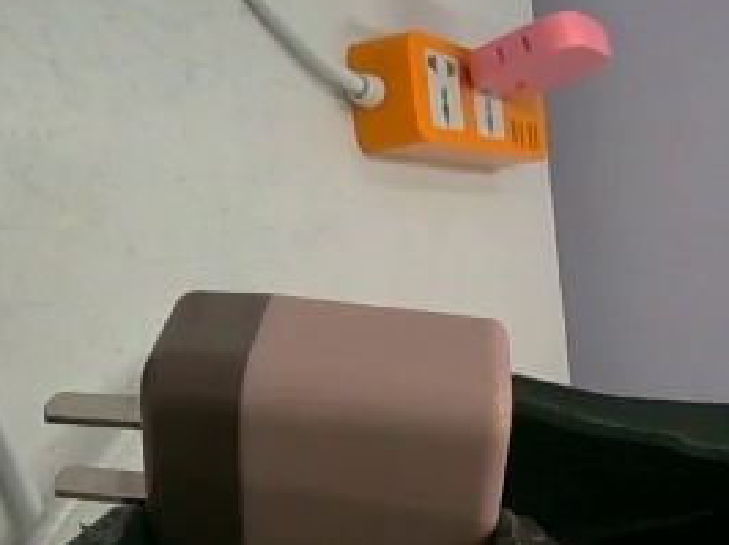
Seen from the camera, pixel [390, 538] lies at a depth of 5.2 in.
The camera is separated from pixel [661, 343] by 27.7 in.
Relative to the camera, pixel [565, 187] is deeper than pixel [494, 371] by 23.8 in.
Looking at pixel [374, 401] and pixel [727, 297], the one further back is pixel [727, 297].
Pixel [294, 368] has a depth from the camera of 5.0 in.
